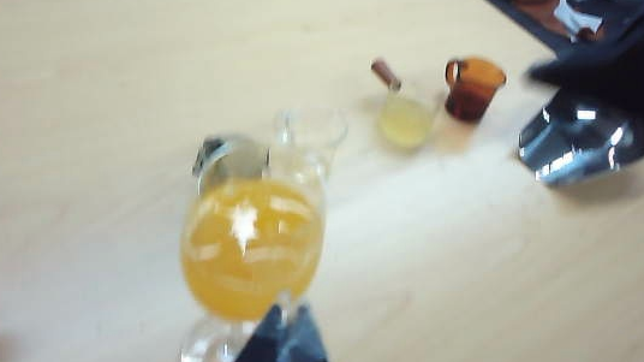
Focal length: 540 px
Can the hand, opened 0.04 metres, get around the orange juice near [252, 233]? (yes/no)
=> no
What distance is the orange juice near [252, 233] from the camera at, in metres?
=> 0.279
